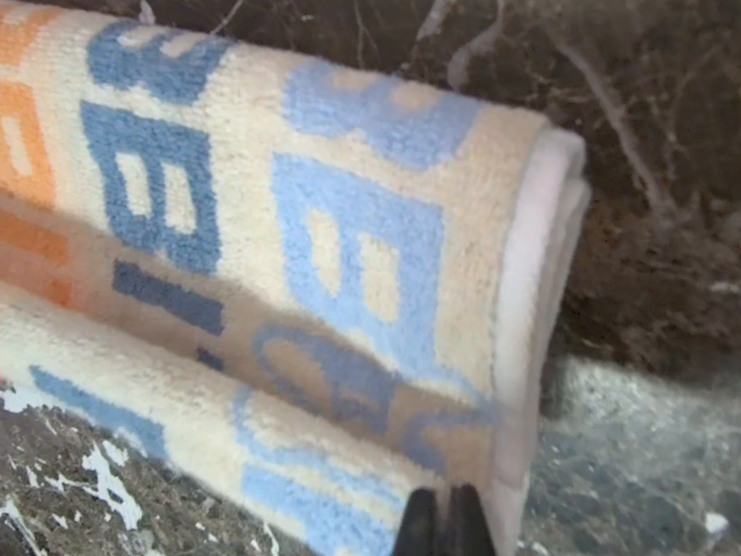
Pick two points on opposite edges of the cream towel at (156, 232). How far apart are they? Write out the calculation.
Physical size ≈ 8.7 cm
Opposite edges: (114, 430), (199, 34)
Size in pixels = √((199 − 114)² + (430 − 34)²) = 405 px
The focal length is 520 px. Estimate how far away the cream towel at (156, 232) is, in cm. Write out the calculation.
Distance from the camera = focal length × physical size / size in pixels = 520 × 8.7 / 405 = 11.2 cm
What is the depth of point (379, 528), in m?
0.10
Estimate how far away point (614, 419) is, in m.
0.12
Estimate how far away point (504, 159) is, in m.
0.09
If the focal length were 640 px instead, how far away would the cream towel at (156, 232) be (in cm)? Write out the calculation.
Distance from the camera = focal length × physical size / size in pixels = 640 × 8.7 / 405 = 13.7 cm
